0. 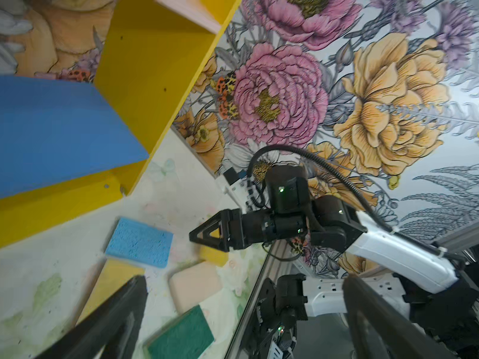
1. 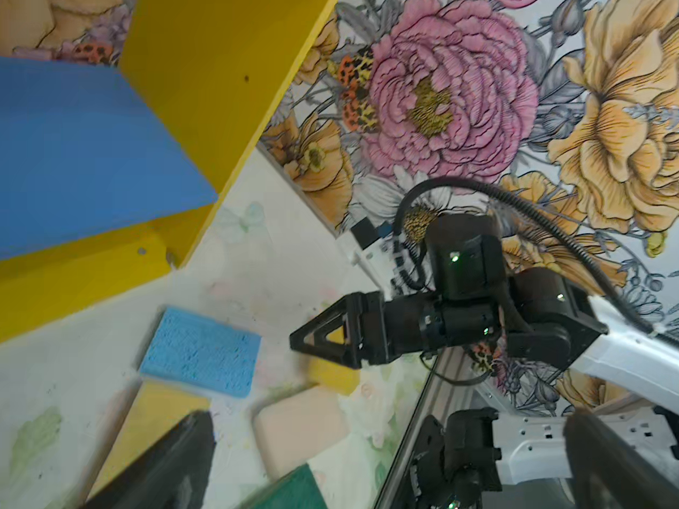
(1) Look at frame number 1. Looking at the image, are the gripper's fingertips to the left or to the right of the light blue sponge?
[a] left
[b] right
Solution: b
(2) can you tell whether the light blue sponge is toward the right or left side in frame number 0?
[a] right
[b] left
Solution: b
